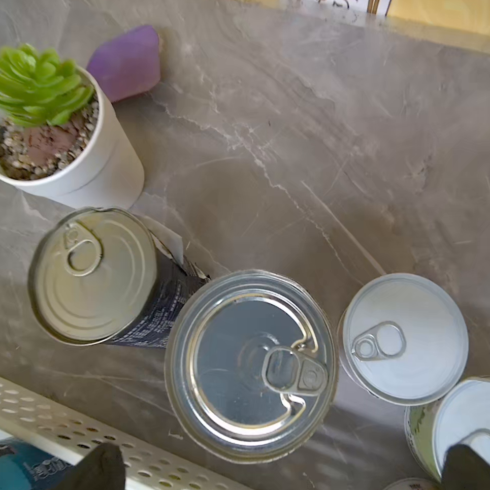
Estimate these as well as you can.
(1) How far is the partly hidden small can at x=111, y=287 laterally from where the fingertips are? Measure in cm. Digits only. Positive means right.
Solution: -9.2
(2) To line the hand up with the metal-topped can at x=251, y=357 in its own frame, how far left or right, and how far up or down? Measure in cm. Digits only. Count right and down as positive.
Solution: (-1.4, 2.8)
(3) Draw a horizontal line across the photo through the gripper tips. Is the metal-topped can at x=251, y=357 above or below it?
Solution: above
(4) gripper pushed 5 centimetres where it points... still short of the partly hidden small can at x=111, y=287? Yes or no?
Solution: yes
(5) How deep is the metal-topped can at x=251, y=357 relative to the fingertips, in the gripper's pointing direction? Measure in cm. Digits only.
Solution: 7.4
